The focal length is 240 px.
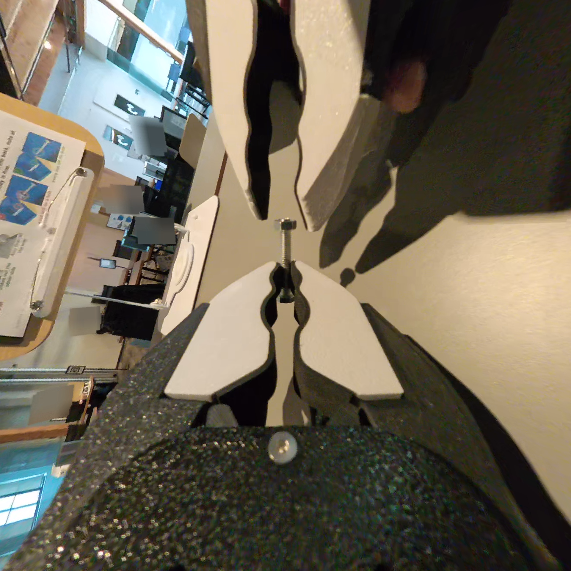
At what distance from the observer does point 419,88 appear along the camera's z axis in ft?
0.315

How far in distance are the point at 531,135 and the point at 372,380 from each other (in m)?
0.116

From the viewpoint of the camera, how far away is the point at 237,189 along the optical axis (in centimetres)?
31.2

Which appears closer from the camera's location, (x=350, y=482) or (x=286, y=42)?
(x=350, y=482)

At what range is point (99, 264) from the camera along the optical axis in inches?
194.58

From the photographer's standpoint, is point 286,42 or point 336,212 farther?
point 336,212

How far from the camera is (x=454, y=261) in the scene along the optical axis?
10.5 centimetres

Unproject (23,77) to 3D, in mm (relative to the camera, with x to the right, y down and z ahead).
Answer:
(-4292, -3408, 3931)

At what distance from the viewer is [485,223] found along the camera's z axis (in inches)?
3.92

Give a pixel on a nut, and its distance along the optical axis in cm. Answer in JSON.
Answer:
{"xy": [285, 224], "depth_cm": 11.4}

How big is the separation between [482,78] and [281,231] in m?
0.120

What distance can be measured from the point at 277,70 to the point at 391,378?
134 mm

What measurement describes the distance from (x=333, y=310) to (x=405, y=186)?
0.288ft

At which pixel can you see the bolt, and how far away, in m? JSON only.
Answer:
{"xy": [285, 247], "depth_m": 0.120}

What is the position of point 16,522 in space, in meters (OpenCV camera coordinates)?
(-4.901, 4.310, 4.364)

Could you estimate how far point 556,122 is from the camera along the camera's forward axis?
0.090 meters

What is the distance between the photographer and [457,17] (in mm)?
130

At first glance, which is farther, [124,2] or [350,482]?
[124,2]

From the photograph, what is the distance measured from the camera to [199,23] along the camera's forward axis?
10.0 centimetres
